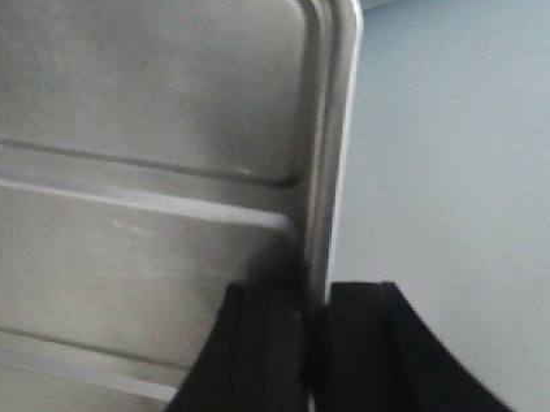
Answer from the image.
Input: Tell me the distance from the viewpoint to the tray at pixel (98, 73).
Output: ~0.116 meters.
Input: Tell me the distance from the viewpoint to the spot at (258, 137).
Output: ~0.115 meters.
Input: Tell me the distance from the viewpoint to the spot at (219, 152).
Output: ~0.118 meters.
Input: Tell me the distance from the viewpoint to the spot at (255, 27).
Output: ~0.105 meters.
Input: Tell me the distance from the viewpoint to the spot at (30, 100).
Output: ~0.118 meters.
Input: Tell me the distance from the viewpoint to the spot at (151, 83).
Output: ~0.114 meters.
